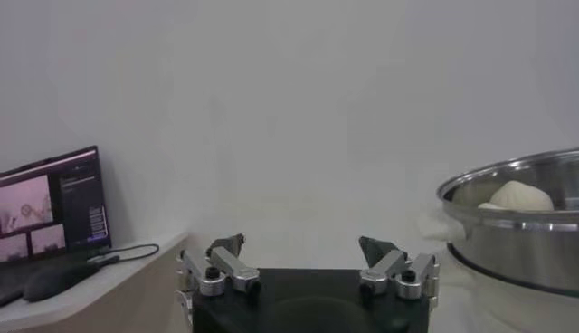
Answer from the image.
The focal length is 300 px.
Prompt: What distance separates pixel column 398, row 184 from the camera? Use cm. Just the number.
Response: 63.0

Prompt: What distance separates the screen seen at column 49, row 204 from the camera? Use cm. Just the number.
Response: 71.4

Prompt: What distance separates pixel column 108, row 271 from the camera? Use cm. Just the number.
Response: 51.3

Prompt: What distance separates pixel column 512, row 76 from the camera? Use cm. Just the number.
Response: 57.8

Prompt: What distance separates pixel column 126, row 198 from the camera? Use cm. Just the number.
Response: 71.8

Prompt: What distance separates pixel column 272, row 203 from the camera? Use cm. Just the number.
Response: 67.3

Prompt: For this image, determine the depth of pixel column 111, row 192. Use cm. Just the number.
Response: 72.0

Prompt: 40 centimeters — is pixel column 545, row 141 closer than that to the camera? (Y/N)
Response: N

